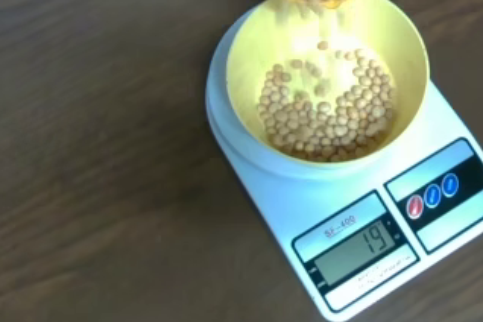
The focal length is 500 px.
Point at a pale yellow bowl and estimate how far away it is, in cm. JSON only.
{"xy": [281, 34], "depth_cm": 32.2}
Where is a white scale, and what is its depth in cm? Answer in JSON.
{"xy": [369, 220], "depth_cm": 32.7}
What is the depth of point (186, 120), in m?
0.371
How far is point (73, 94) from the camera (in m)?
0.379
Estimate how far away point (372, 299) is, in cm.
31.7
